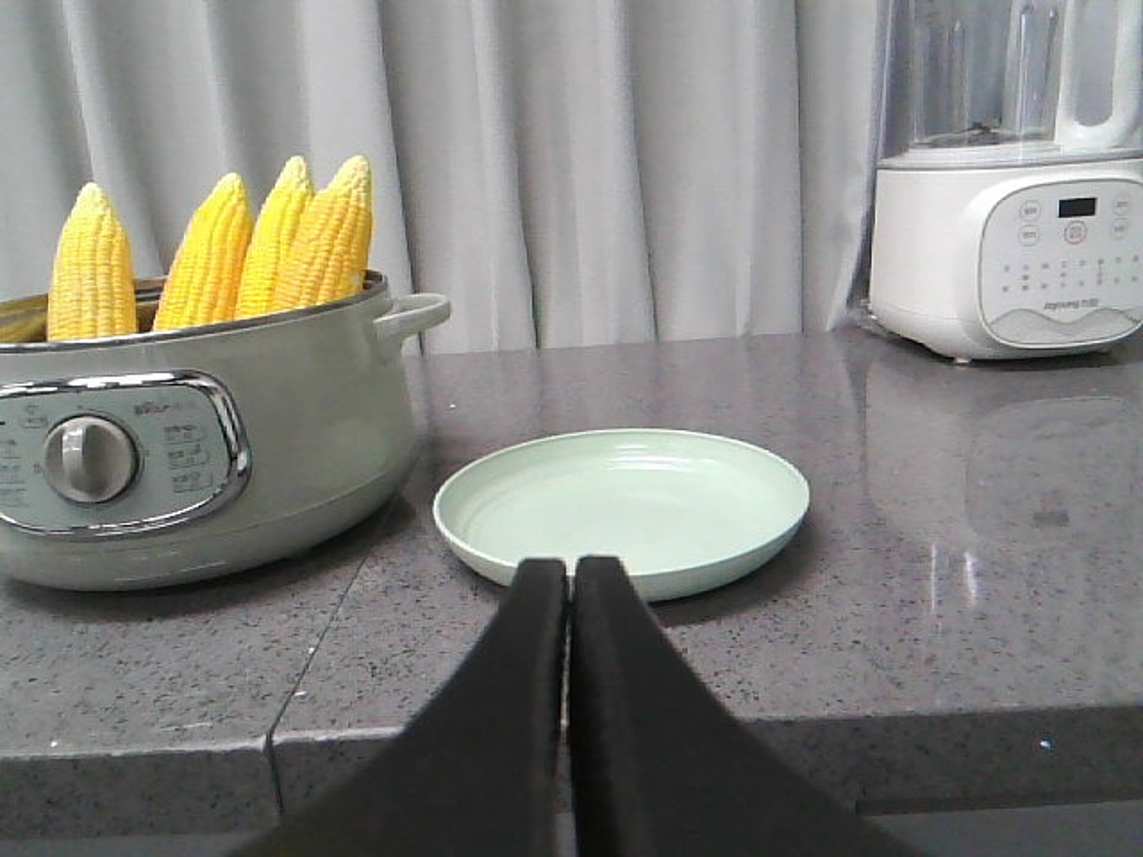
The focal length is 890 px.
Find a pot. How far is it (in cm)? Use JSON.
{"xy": [175, 456], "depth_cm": 40.3}
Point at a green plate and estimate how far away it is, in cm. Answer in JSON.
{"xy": [692, 507], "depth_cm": 48.8}
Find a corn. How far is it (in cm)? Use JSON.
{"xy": [93, 284], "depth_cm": 52.7}
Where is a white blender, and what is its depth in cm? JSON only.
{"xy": [1009, 170], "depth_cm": 70.2}
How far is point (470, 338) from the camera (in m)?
0.95
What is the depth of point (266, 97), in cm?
88.5
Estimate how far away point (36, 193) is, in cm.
91.2
